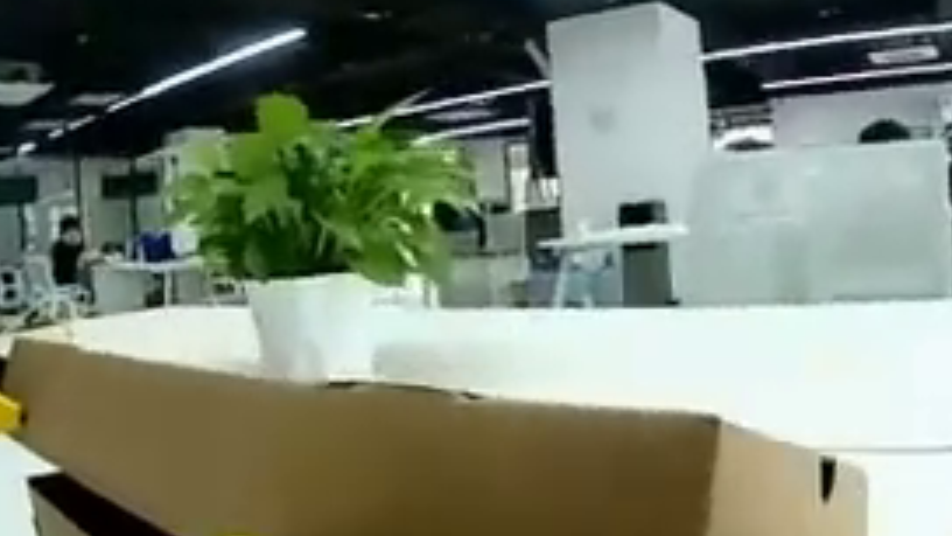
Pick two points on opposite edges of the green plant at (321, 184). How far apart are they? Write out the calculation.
Physical size: about 16.8 cm
Endpoints: (319, 273), (323, 122)
Size in pixels = sqrt((323 - 319)^2 + (273 - 122)^2) = 151 px
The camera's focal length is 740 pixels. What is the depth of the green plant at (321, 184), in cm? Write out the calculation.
Distance = focal length * physical size / size in pixels = 740 * 16.8 / 151 = 82.3 cm
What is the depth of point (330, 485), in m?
0.12
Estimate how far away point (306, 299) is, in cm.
78.6
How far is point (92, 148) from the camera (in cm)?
529.1
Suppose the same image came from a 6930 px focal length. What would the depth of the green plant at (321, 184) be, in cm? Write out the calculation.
Distance = focal length * physical size / size in pixels = 6930 * 16.8 / 151 = 771.0 cm
